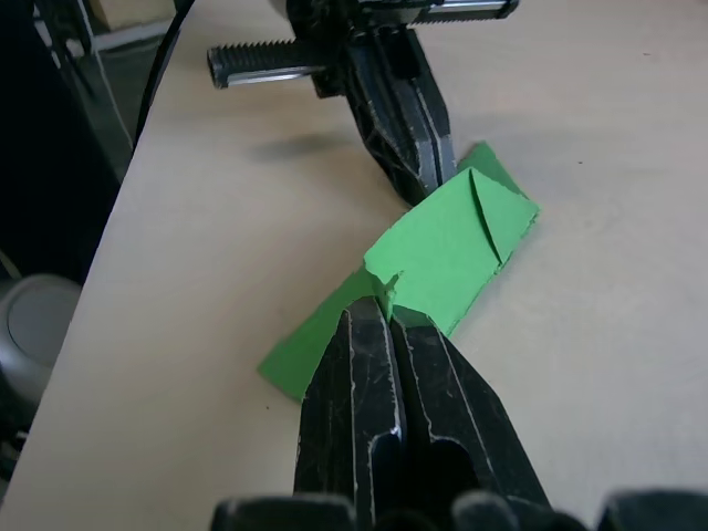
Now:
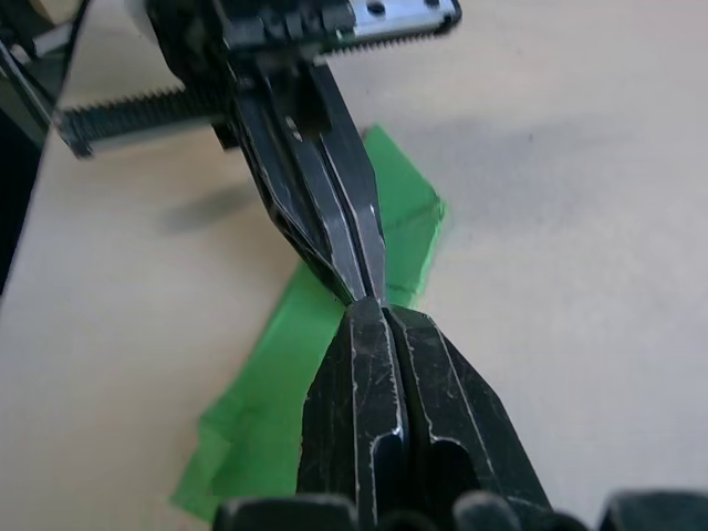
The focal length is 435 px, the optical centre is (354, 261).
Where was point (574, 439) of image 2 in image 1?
[590, 339]
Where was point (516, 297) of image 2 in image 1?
[545, 241]
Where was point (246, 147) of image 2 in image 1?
[351, 87]
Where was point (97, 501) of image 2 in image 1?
[195, 341]
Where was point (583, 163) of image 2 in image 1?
[602, 160]
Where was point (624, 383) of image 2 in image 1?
[630, 307]
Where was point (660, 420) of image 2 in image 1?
[658, 334]
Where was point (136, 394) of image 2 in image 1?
[227, 272]
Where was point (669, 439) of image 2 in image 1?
[665, 346]
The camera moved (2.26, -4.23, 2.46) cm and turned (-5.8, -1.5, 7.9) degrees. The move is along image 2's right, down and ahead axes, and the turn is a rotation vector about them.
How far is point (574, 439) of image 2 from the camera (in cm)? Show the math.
In image 1: (590, 339)
Lens distortion: small
Without the rotation = (590, 339) rotated by (5.8, 1.5, -7.9) degrees = (608, 261)
Shift in y = 261 - 439 = -178 px
Pixels from centre = 261 - 261 = 0 px
Depth = (focal length * move down - pixels from centre * move ahead) / shift = (435 * (-4.23) - 0 * 2.46) / (-178) = (-1840.05 - 0) / (-178) = -1840.05 / (-178) = 10.3 cm
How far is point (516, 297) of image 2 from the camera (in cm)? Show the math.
In image 1: (545, 241)
Lens distortion: small
Without the rotation = (545, 241) rotated by (5.8, 1.5, -7.9) degrees = (554, 168)
Shift in y = 168 - 297 = -129 px
Pixels from centre = 168 - 261 = -93 px
Depth = (focal length * move down - pixels from centre * move ahead) / shift = (435 * (-4.23) - (-93) * 2.46) / (-129) = (-1840.05 - (-228.78)) / (-129) = -1611.27 / (-129) = 12.5 cm
